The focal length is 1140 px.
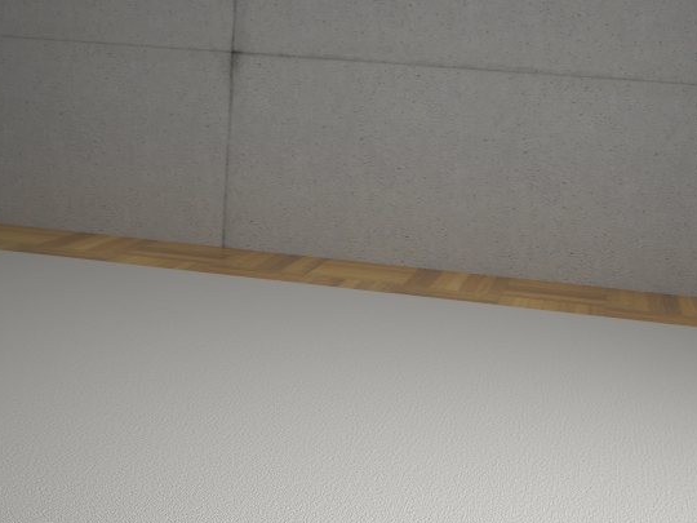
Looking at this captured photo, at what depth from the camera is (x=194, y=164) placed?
6.39 m

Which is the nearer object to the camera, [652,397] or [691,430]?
[691,430]

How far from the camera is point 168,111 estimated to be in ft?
20.9

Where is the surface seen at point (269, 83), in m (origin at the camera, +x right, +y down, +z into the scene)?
(-0.43, -0.98, 6.21)

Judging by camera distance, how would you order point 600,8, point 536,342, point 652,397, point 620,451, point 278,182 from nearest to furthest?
point 620,451
point 652,397
point 536,342
point 600,8
point 278,182

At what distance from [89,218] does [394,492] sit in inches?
156

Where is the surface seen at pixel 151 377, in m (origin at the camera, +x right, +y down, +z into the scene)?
(-0.67, 0.39, 3.94)

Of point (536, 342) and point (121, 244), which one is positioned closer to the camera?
point (536, 342)

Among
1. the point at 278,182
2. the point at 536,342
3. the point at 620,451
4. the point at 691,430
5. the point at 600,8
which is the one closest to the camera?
the point at 620,451

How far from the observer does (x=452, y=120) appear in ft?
19.7

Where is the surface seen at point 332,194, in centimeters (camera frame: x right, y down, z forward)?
(-9, -37, 623)

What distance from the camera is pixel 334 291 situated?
5478mm

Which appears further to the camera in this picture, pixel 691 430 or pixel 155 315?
pixel 155 315

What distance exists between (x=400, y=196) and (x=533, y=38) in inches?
43.2

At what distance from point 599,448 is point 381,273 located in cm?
261

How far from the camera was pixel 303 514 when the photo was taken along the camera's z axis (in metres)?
2.89

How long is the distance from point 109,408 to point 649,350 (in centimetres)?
229

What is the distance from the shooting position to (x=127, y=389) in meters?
3.79

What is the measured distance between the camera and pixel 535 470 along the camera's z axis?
10.8 feet

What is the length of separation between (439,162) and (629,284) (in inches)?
46.6

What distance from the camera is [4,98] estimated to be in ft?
21.6

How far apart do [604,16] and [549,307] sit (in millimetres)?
1551

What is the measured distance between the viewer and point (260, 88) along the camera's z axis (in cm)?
623
